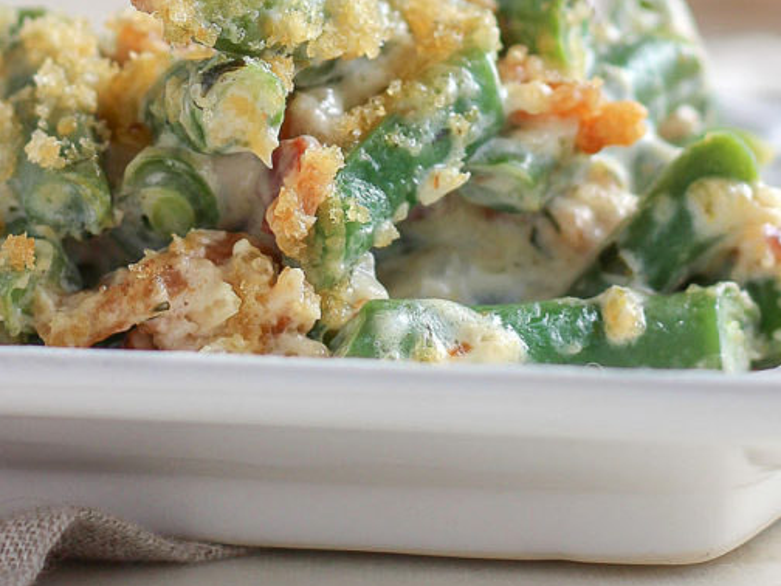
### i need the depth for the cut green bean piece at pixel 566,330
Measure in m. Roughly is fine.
Approximately 0.26 m

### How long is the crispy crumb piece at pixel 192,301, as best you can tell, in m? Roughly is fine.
Approximately 0.03 m

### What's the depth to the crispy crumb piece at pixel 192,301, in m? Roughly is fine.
Approximately 0.26 m

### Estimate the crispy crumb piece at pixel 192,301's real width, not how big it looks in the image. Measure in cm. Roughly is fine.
Approximately 1 cm

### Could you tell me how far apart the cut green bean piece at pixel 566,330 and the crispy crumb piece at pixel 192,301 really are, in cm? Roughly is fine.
Approximately 4 cm

